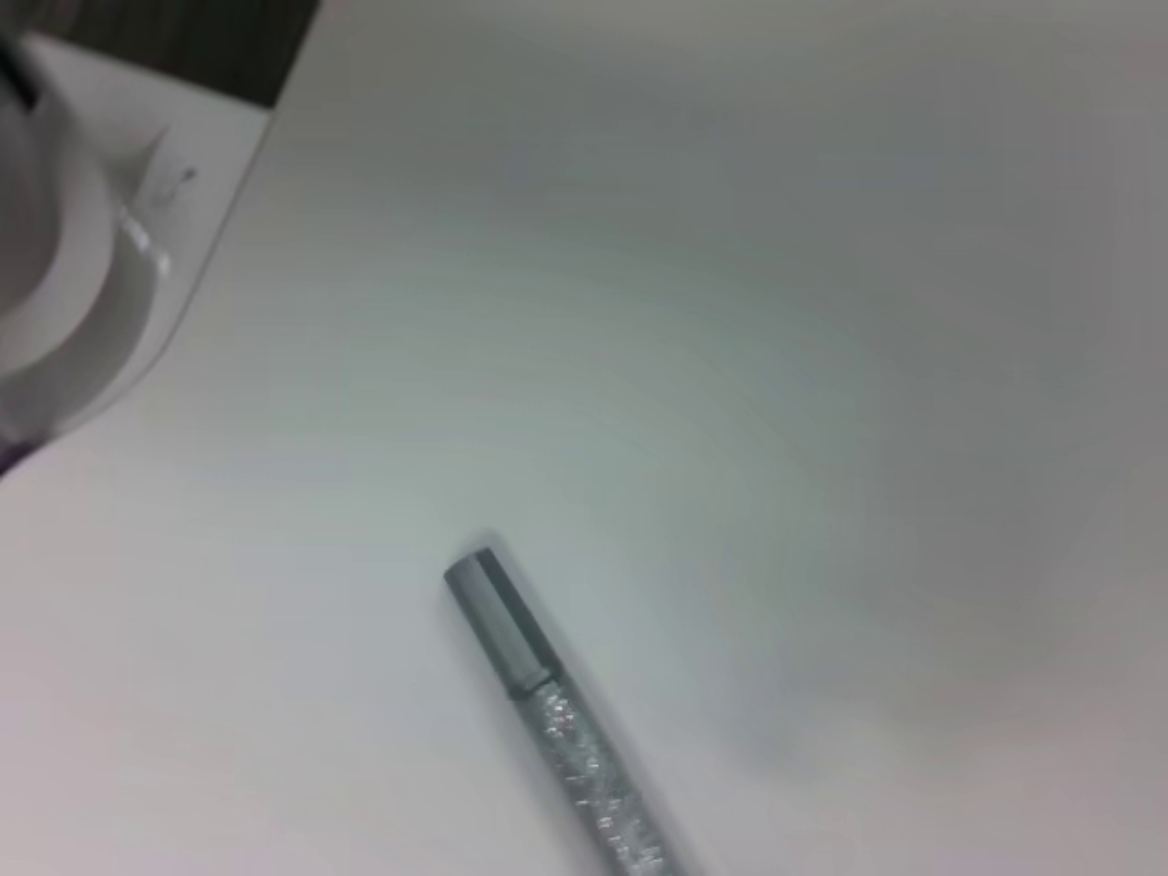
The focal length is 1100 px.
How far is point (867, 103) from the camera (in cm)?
29.8
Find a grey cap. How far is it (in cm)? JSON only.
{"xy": [524, 661], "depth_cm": 24.3}
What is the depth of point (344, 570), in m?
0.25
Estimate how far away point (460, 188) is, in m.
0.28
